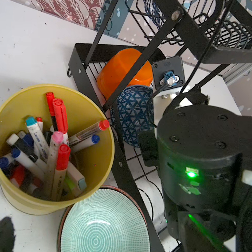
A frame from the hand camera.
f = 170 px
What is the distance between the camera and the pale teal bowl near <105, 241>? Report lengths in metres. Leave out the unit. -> 0.246
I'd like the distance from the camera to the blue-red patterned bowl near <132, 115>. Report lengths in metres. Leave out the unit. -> 0.336
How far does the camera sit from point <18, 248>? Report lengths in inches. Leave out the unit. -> 8.6
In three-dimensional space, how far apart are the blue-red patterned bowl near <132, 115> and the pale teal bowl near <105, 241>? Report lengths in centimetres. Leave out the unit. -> 19.7
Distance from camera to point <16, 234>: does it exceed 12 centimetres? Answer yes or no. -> Yes.
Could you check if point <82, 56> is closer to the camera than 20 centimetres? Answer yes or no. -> No.
